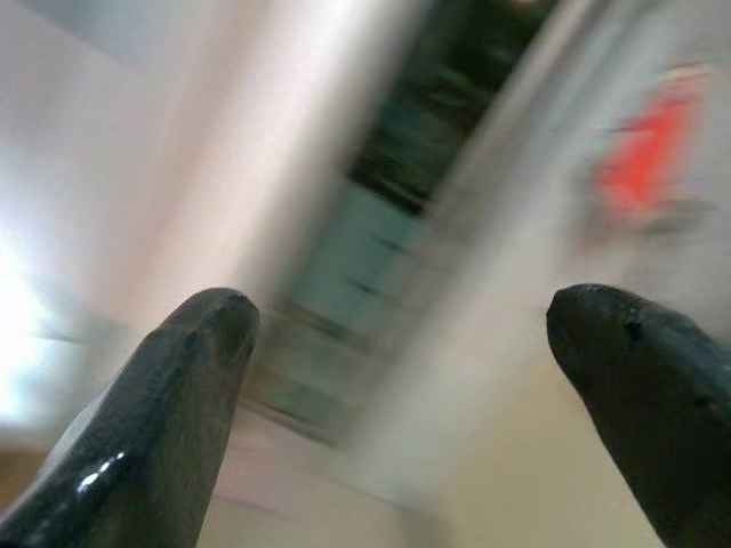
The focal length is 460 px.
Tell which is farther away: the spot at (701, 30) or the spot at (591, 400).
spot at (701, 30)

Given 40 cm, is the spot at (549, 152) nearer the camera than that? Write 1 for yes and 0 for no.
0

Which sits in front relative to the camera, the spot at (645, 508) or the spot at (628, 212)?
spot at (645, 508)

